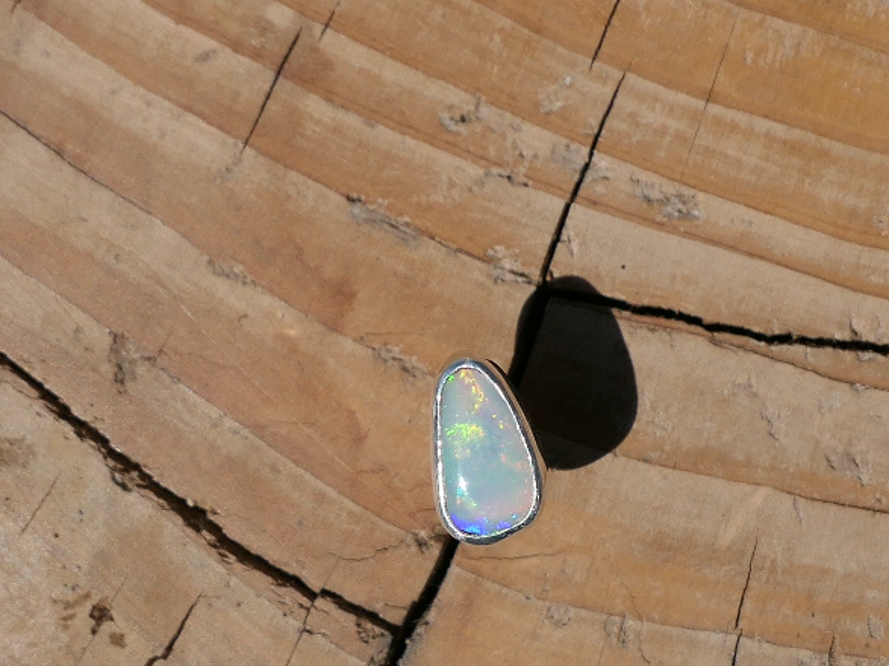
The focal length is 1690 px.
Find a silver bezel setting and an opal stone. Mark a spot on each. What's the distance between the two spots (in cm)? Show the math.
Silver bezel setting: at (523, 432), depth ~ 13.8 cm
Opal stone: at (482, 456), depth ~ 13.5 cm
Difference in the image plane ~ 0.4 cm
Depth difference = 13.8 - 13.5 = 0.3 cm
Total distance = sqrt(difference in the image plane**2 + depth difference**2) = sqrt(0.4**2 + 0.3**2) = 0.5 cm
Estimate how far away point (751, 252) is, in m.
0.138
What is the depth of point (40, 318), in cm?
13.9
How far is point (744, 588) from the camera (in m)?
0.138
